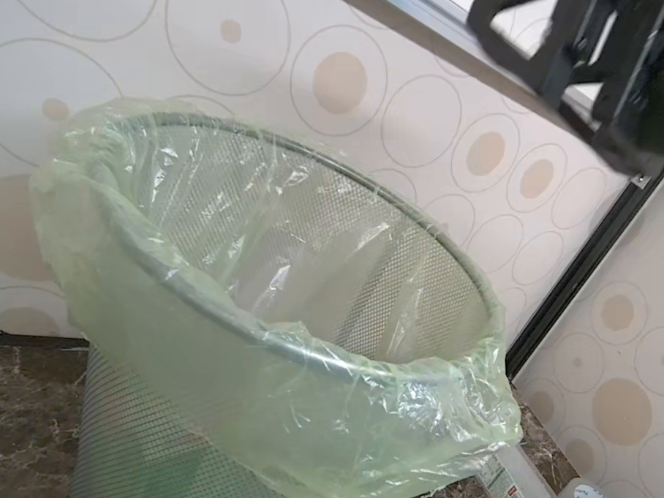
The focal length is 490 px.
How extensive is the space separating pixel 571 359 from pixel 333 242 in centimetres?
60.5

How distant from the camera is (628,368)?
0.73 meters

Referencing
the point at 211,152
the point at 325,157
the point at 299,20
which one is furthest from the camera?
the point at 299,20

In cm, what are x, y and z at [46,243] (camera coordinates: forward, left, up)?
(27.4, 13.6, 0.0)

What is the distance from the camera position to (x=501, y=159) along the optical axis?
2.170ft

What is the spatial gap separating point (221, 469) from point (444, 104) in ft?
1.51

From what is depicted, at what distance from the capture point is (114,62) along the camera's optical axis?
1.555ft

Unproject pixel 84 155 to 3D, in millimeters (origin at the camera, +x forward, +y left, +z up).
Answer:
(269, 114, 39)

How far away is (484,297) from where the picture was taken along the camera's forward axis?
34.8 cm

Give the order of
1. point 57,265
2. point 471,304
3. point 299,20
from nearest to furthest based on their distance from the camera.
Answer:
point 57,265, point 471,304, point 299,20

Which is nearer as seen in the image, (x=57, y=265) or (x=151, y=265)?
(x=151, y=265)

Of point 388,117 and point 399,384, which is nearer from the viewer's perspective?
point 399,384

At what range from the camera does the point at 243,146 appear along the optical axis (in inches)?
16.12

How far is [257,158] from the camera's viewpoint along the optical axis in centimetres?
41.7

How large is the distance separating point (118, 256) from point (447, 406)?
6.21 inches

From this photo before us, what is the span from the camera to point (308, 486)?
9.47 inches

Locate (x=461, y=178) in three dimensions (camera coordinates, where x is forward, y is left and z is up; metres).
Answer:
(0.657, -0.177, 0.087)

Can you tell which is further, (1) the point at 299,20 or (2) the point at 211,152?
(1) the point at 299,20

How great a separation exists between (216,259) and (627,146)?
1.027 feet

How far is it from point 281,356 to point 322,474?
62mm

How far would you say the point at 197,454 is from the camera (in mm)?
266

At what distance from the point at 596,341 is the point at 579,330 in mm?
39

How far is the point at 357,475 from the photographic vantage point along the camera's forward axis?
22.4 cm
